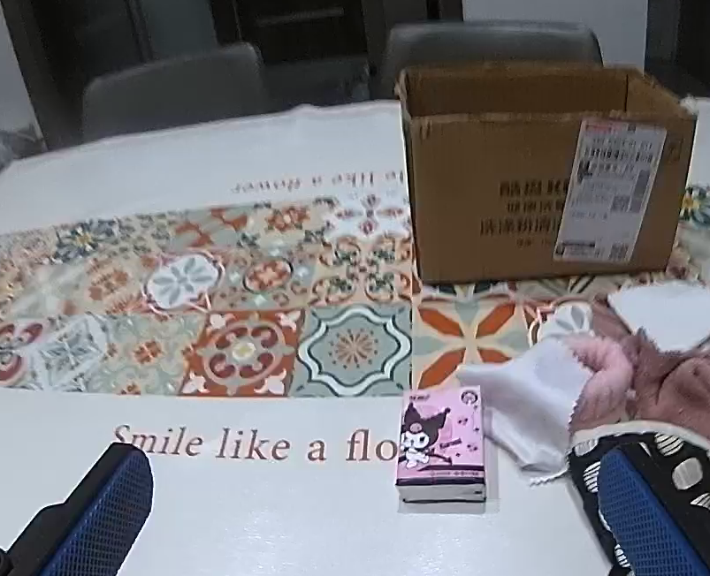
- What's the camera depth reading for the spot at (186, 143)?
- It's about 822 millimeters away.
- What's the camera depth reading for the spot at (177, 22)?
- It's about 1640 millimeters away.
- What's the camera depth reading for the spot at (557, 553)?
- It's about 270 millimeters away.
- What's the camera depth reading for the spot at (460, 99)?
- It's about 496 millimeters away.
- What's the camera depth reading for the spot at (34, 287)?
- It's about 559 millimeters away.
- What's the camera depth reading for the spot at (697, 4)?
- It's about 2656 millimeters away.
